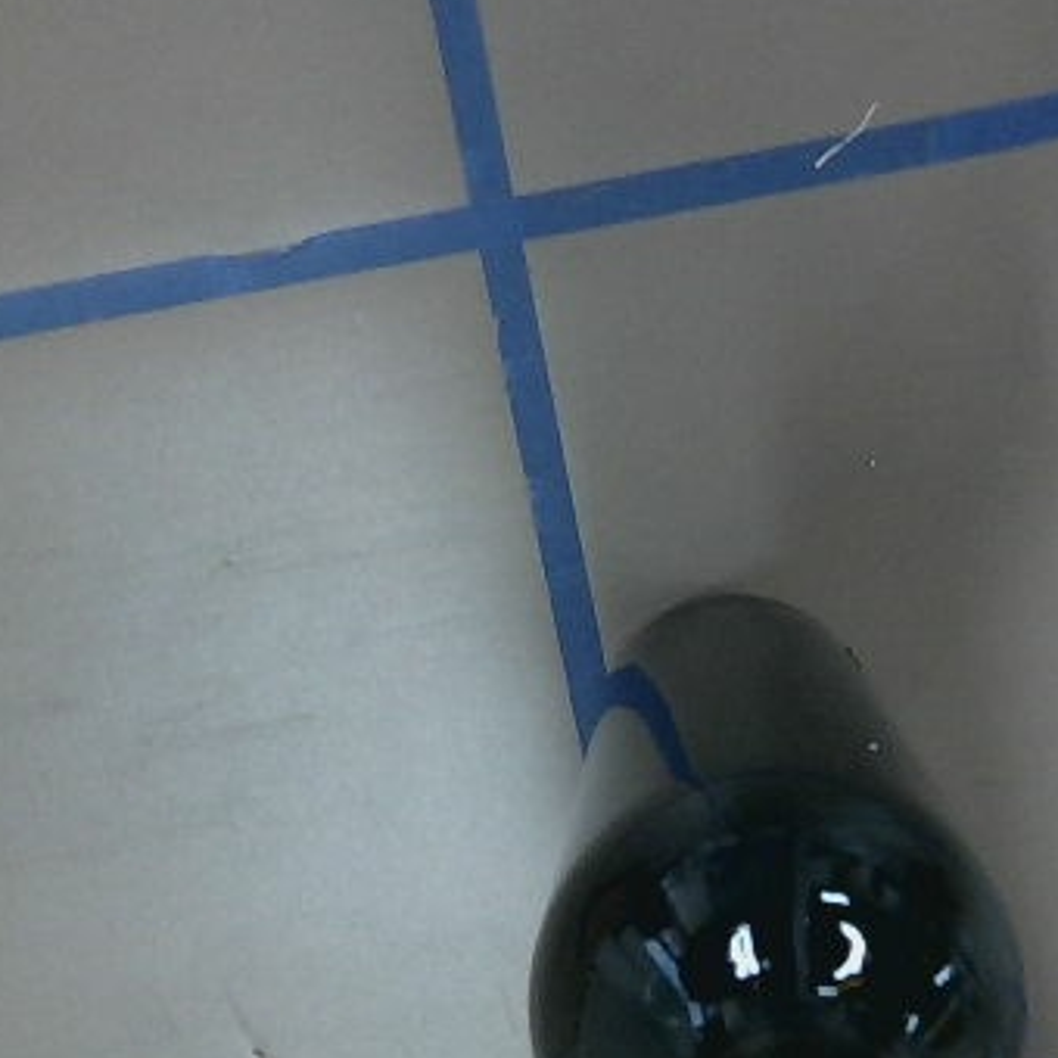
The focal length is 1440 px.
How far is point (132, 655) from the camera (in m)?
0.348
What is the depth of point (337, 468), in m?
0.337
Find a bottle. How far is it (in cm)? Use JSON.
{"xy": [776, 981], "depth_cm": 18.2}
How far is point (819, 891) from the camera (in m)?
0.189
